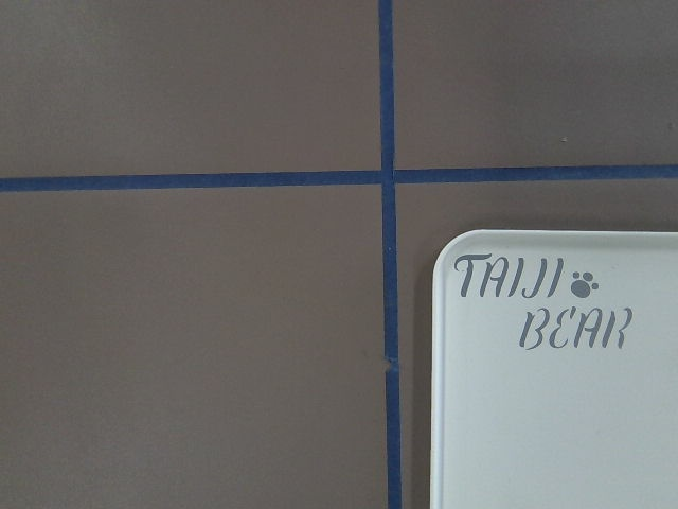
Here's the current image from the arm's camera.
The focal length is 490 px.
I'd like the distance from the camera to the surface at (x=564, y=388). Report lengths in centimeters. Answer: Looks like 35.7 centimeters.
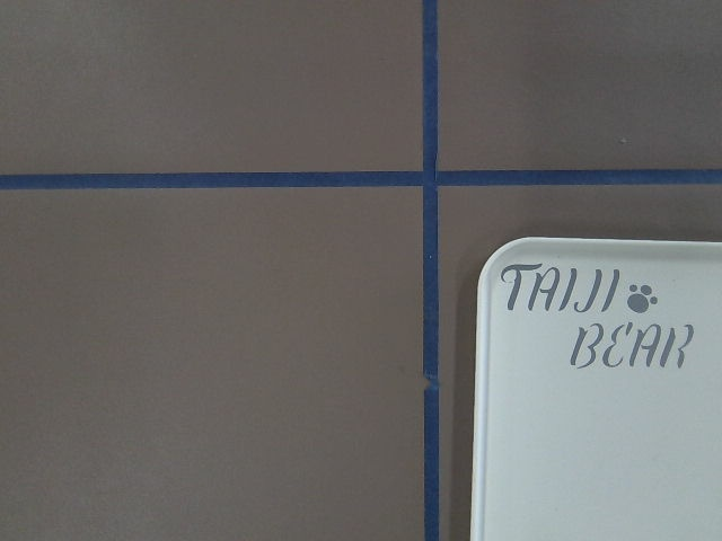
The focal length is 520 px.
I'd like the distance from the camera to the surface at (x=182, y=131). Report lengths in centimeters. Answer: Looks like 34.9 centimeters.
